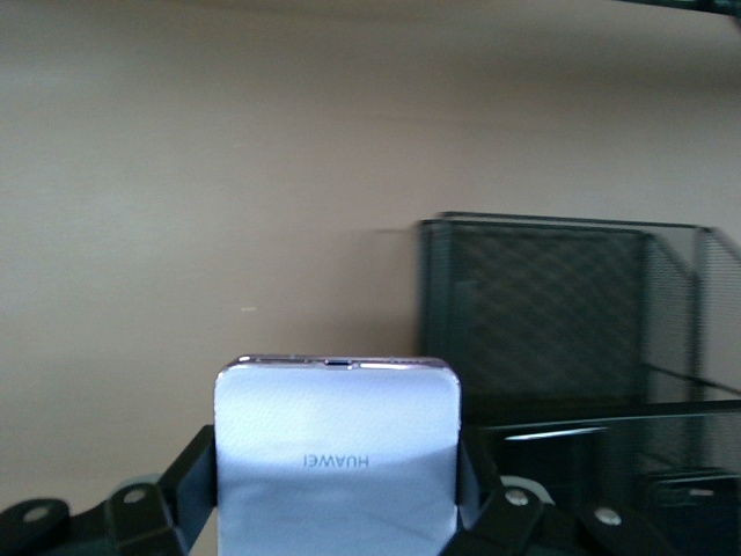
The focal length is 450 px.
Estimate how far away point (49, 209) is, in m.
0.360
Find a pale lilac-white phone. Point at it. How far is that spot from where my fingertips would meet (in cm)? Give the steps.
Where the fingertips would meet: pixel (343, 442), depth ≈ 16.4 cm
Pale lilac-white phone: pixel (338, 446), depth ≈ 13.9 cm
Ahead = object depth - fingertip depth = 13.9 - 16.4 = -2.5 cm
Right of the fingertips ≈ 0.0 cm
Down from the fingertips ≈ -0.8 cm
Straight-line distance = sqrt(ahead^2 + right^2 + down^2) = sqrt((-2.5)^2 + 0.0^2 + (-0.8)^2) = 2.6 cm
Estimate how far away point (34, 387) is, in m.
0.359
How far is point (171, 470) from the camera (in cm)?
12.2
